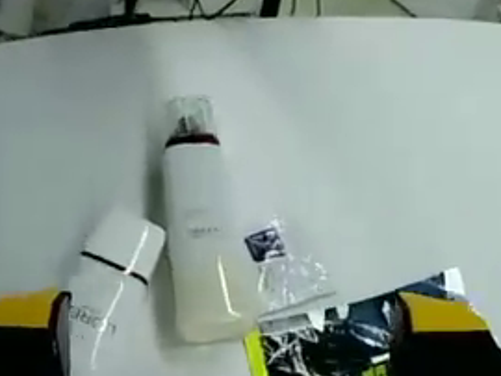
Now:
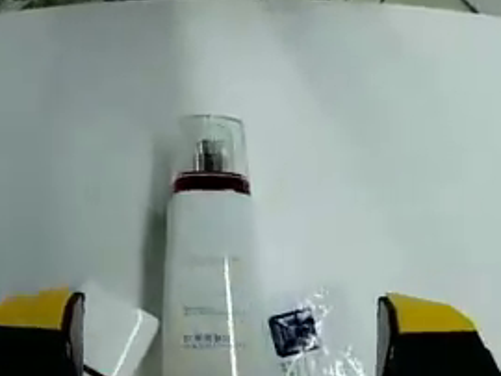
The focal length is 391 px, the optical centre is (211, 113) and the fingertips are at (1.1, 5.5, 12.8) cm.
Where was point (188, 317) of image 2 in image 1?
[186, 237]
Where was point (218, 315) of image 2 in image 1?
[207, 237]
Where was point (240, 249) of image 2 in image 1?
[220, 188]
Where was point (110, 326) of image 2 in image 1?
[122, 230]
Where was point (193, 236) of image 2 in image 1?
[185, 178]
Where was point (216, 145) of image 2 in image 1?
[192, 118]
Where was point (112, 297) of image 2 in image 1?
[121, 212]
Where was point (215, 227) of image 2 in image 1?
[200, 171]
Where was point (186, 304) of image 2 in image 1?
[183, 228]
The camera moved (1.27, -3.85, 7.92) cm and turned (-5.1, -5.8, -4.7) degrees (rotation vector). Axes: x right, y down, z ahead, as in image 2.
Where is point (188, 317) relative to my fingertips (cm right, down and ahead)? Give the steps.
Same point in image 1: (186, 237)
Lens distortion: too large to triangulate
Depth: about 13.4 cm
Right of the camera: about -0.9 cm
Down from the camera: about 7.8 cm
From the fingertips = (right, down, depth) - fingertips = (-0.9, 7.8, 13.4) - (1.1, 5.5, 12.8) = (-2.0, 2.3, 0.6) cm
Is that point where the fingertips would close? no
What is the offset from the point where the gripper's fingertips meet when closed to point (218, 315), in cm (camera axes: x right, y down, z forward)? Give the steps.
Same point in image 1: (207, 237)
Lens distortion: too large to triangulate
Depth: about 13.5 cm
Right of the camera: about 0.2 cm
Down from the camera: about 7.8 cm
From the fingertips = (right, down, depth) - fingertips = (0.2, 7.8, 13.5) - (1.1, 5.5, 12.8) = (-0.9, 2.3, 0.7) cm
Is that point where the fingertips would close? no
